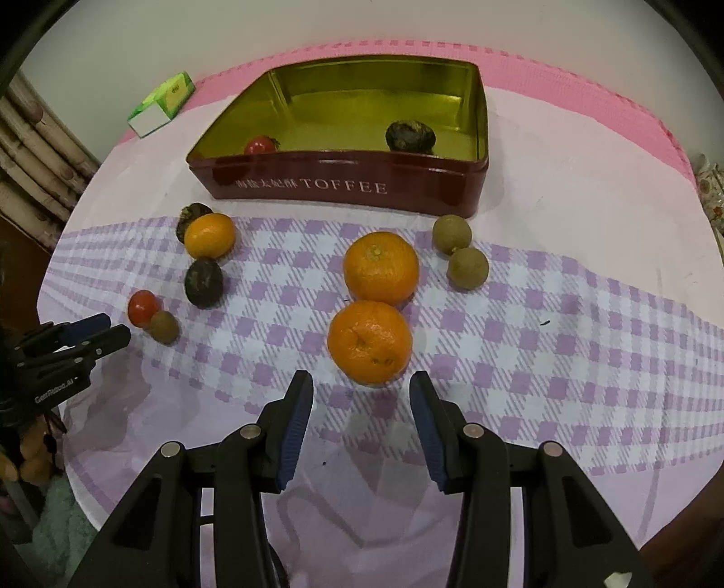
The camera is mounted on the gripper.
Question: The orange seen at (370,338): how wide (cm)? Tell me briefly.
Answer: roughly 3.9 centimetres

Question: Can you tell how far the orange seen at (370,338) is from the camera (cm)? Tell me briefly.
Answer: Around 12.6 centimetres.

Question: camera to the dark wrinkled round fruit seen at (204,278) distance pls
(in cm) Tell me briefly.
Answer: Looks like 16.7 centimetres.

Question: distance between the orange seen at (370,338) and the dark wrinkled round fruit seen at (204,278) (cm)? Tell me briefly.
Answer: Just about 12.1 centimetres.

